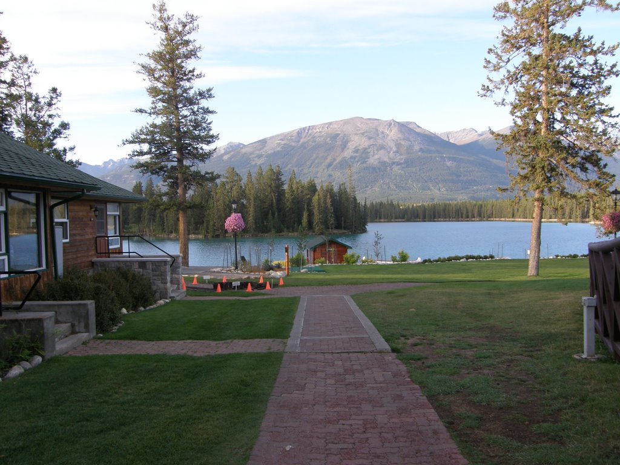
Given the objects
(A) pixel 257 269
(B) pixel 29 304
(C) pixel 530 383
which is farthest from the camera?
(A) pixel 257 269

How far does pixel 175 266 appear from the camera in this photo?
1570cm

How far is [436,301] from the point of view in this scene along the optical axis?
1275cm

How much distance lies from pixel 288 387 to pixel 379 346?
91.2 inches

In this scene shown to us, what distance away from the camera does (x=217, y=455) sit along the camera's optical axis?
3.97 m

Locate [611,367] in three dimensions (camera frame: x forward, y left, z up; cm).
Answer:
(554, -332, -148)

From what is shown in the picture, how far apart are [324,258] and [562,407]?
36215mm

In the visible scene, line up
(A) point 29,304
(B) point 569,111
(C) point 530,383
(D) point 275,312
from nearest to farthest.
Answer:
(C) point 530,383 < (A) point 29,304 < (D) point 275,312 < (B) point 569,111

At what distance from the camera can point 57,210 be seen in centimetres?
1341

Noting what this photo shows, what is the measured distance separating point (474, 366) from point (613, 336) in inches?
63.9

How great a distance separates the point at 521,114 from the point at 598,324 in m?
17.4

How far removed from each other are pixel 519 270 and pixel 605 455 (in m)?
24.3

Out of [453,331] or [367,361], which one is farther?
[453,331]

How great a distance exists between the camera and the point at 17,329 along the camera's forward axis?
23.0 feet

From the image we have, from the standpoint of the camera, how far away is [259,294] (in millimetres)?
17406

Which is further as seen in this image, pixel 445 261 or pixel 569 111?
pixel 445 261

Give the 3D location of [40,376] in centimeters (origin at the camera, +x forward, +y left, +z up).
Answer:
(615, 329, -176)

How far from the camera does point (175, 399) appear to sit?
17.5ft

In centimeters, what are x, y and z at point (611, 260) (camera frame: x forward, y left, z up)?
(577, -346, -32)

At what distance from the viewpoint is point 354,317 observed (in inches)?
428

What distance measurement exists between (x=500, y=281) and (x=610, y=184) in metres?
6.81

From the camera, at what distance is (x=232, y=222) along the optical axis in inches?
1246

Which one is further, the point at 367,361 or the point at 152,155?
the point at 152,155
